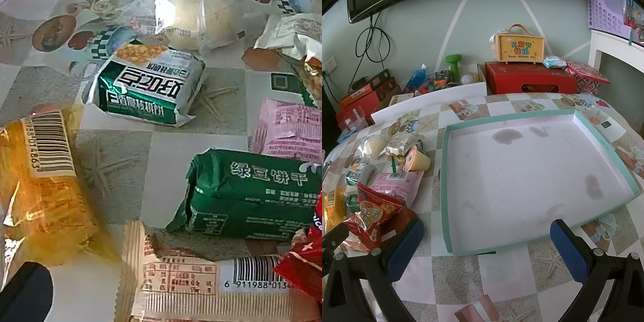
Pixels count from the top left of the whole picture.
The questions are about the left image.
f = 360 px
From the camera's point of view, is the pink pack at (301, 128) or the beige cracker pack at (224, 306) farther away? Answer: the pink pack
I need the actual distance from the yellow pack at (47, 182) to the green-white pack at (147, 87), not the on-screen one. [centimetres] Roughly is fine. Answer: 9 cm
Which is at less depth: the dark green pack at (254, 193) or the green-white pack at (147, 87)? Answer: the dark green pack
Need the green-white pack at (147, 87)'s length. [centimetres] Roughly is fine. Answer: 7 cm
